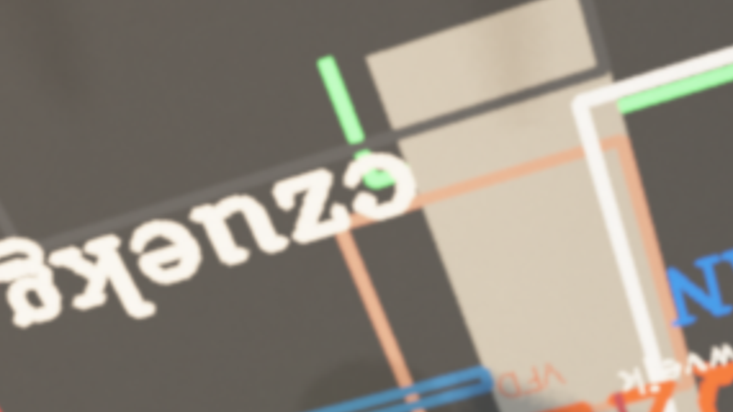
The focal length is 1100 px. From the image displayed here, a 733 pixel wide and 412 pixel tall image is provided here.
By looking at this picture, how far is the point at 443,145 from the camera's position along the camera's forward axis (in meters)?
0.191

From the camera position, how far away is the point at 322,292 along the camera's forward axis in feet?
0.673

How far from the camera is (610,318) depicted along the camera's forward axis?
8.00 inches

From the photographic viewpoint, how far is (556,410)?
0.699ft

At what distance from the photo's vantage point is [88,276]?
0.207 m
